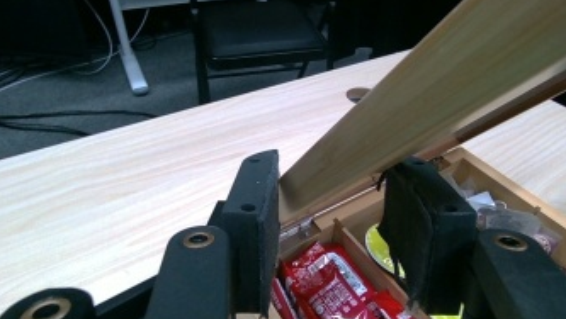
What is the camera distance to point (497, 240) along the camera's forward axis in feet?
0.22

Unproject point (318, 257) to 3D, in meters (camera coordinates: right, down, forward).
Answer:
(0.022, 0.061, 0.228)

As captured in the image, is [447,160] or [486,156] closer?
[447,160]

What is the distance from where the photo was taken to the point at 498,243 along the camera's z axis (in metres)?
0.07

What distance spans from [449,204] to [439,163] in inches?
9.72

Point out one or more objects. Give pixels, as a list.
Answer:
- raised lid [468,70]

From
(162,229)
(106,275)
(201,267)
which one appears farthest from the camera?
(162,229)

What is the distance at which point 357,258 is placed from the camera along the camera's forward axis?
0.763ft

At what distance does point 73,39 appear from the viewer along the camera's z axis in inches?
62.15

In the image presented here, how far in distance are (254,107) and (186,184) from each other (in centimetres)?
16.1

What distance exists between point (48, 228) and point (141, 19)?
6.150 ft

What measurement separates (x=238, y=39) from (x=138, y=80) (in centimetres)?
77.7

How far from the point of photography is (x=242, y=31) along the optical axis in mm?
1214

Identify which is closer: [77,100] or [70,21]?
[70,21]

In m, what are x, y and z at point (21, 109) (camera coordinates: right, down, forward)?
(-1.093, -0.210, 1.586)

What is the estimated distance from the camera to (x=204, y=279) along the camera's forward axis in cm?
5.8

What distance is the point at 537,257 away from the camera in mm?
60

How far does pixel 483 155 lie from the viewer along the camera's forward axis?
43.0 centimetres
